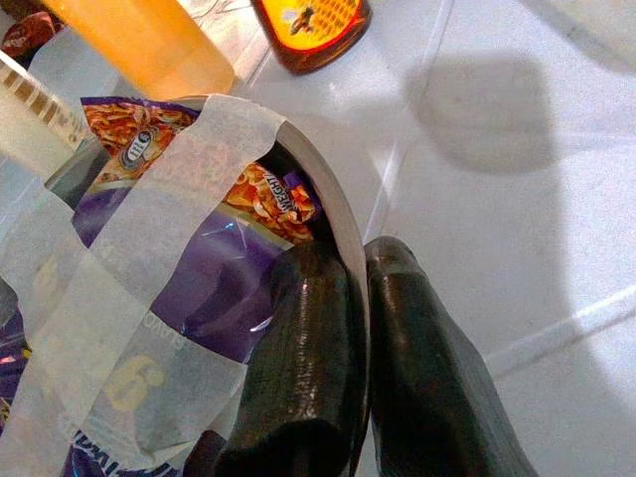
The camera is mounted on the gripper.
point (592, 71) / the purple snack packet at pixel (200, 289) distance - 13 cm
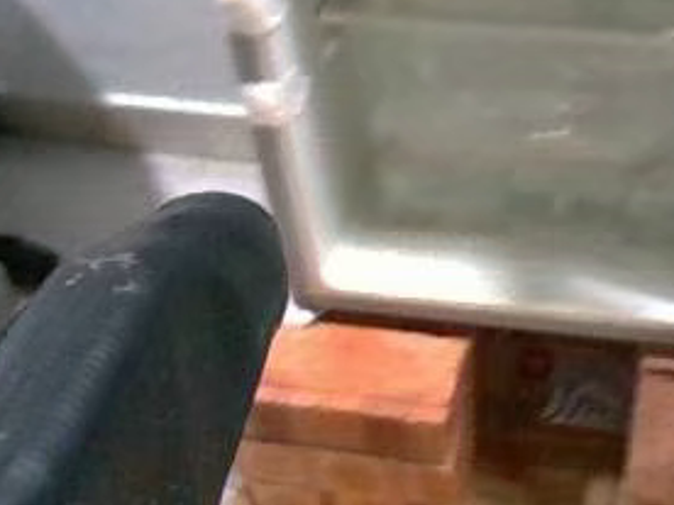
point (443, 225) / point (257, 67) distance - 25 cm
